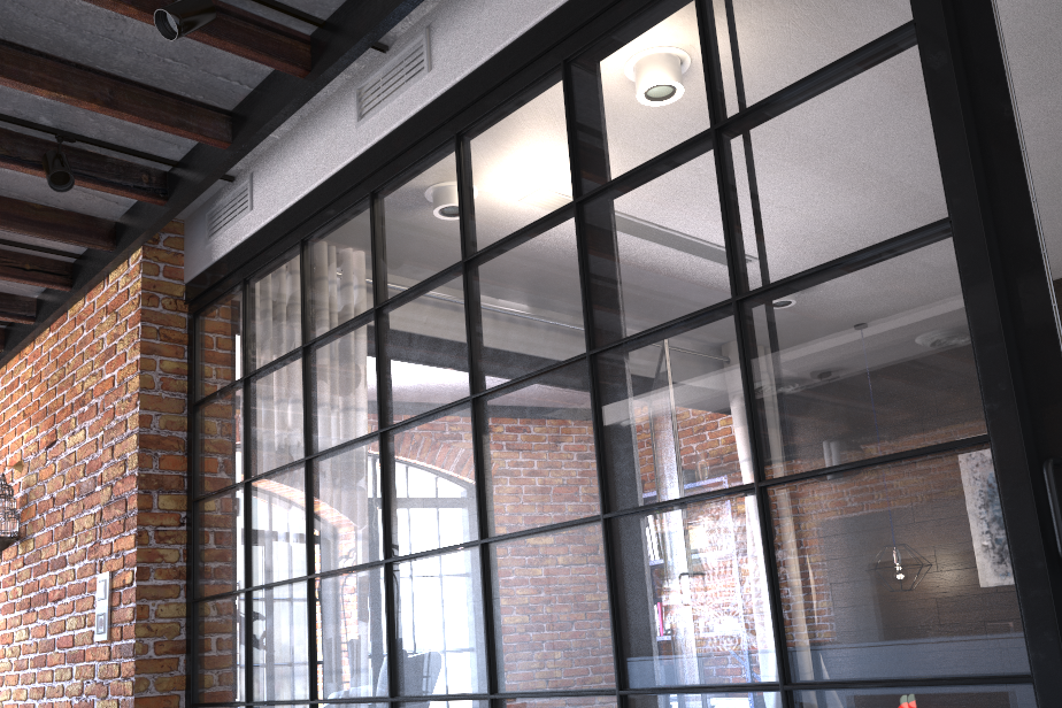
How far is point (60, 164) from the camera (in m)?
3.354
